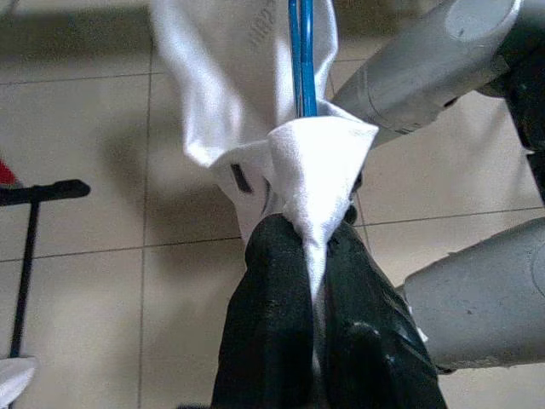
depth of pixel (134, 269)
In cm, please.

85cm

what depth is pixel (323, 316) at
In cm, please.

7cm

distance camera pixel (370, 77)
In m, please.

0.37m

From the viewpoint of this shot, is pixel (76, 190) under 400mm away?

No

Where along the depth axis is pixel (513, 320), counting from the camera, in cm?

23cm

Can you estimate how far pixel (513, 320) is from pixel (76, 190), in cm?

96cm

